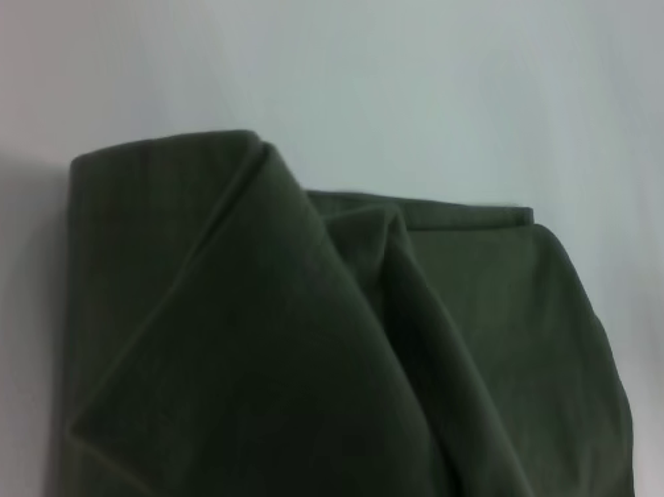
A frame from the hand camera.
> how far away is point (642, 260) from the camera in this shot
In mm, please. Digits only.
657
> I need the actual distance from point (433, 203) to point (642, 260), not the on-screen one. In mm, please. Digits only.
292
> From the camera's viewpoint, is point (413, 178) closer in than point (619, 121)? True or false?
true
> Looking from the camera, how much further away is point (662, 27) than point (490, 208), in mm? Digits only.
335
